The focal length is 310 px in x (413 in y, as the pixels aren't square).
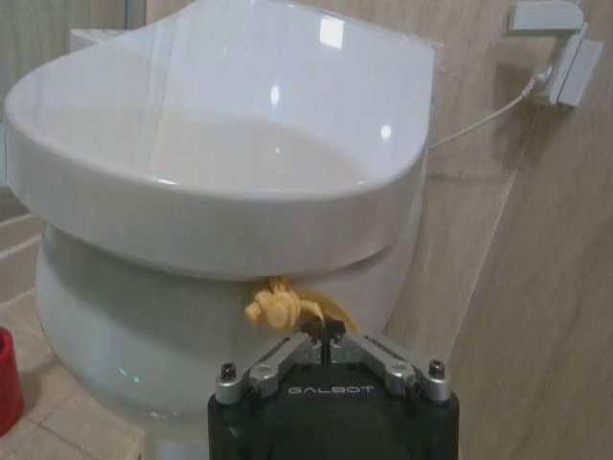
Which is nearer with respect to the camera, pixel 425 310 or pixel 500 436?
pixel 500 436

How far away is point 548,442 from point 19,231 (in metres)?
1.096

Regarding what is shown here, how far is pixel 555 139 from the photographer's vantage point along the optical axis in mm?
657

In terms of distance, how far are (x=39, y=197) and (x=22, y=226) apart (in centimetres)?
73.9

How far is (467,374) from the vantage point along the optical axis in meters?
0.767

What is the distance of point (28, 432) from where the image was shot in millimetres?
448

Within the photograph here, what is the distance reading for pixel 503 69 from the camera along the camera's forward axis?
0.686 metres

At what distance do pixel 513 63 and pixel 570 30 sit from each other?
0.108m

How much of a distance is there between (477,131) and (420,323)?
0.374 meters

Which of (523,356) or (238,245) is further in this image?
(523,356)

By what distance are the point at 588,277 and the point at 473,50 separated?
0.423 meters

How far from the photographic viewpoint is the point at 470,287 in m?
0.742

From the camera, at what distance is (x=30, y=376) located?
51.7 centimetres

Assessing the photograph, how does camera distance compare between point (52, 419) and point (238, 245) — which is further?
point (52, 419)

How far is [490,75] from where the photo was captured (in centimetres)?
69.5

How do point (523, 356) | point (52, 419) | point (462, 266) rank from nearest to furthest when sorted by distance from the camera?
point (52, 419) → point (523, 356) → point (462, 266)

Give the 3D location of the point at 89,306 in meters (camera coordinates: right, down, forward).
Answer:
(-0.137, 0.033, 0.189)

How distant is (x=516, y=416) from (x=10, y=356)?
88.7 centimetres

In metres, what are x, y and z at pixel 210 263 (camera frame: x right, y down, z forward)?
(-0.055, 0.011, 0.168)

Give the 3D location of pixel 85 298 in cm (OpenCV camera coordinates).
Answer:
(-14.0, 2.9, 19.0)

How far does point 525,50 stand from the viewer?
66.7 cm

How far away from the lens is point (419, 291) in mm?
798

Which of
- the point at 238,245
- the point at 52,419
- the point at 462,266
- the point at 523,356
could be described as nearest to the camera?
the point at 238,245
